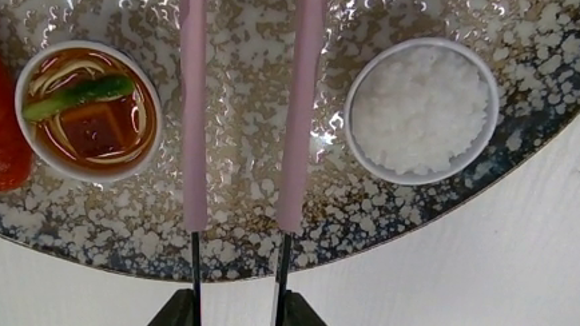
Is the white rice cup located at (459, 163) too wide to go between the gripper's fingers at their full opening of 2.8 in? no
Horizontally in the image, is the speckled plate located at (555, 11) on the left or the right of the white rice cup? right
In the image, going from the speckled plate located at (555, 11) to the white rice cup, is the direction up or down? down
